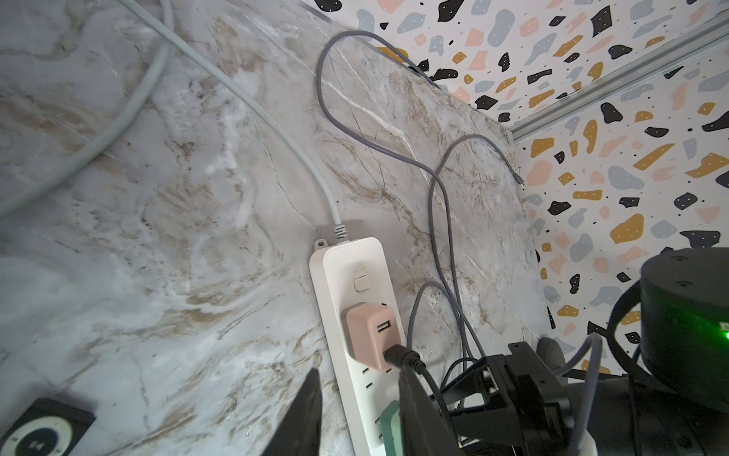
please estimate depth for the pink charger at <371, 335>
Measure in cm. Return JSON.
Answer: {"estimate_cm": 19.1}
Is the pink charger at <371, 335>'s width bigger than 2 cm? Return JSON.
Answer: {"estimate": true}
